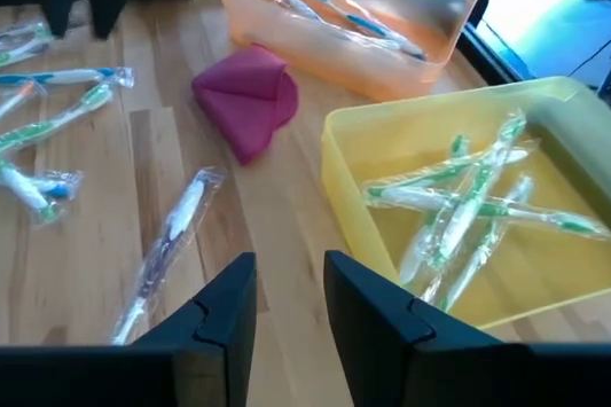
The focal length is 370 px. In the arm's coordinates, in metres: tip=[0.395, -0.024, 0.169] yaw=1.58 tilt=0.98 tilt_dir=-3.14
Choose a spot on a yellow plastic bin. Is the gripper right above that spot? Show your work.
Yellow plastic bin: pixel (549, 267)
Spot straight below the gripper: (275, 375)
Error right in the picture ≈ 0.231 m
Error up in the picture ≈ 0.082 m
Picture right, in the arm's axes = (cos(yaw), sin(yaw)) = (cos(1.58), sin(1.58)) = (-0.009, 1.000)
Picture up, in the arm's axes = (-sin(yaw), cos(yaw)) = (-1.000, -0.009)
Move = error right · picture right + error up · picture up = 0.231 · (-0.009, 1.000) + 0.082 · (-1.000, -0.009) = (-0.084, 0.230) m
Target = tip + move = (0.395, -0.024) + (-0.084, 0.230) = (0.311, 0.206) m
Length of the move = √((-0.084)² + 0.230²) = 0.245 m
Lined up (within 0.02 m)? 0.245 ≥ 0.02, so no
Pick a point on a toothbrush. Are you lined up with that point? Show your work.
Toothbrush: pixel (30, 133)
Spot straight below the gripper: (275, 375)
Error right in the picture ≈ -0.225 m
Error up in the picture ≈ 0.201 m
Picture right, in the arm's axes = (cos(yaw), sin(yaw)) = (cos(1.58), sin(1.58)) = (-0.009, 1.000)
Picture up, in the arm's axes = (-sin(yaw), cos(yaw)) = (-1.000, -0.009)
Move = error right · picture right + error up · picture up = -0.225 · (-0.009, 1.000) + 0.201 · (-1.000, -0.009) = (-0.199, -0.227) m
Target = tip + move = (0.395, -0.024) + (-0.199, -0.227) = (0.196, -0.251) m
Length of the move = √((-0.199)² + (-0.227)²) = 0.302 m
Lined up (within 0.02 m)? 0.302 ≥ 0.02, so no
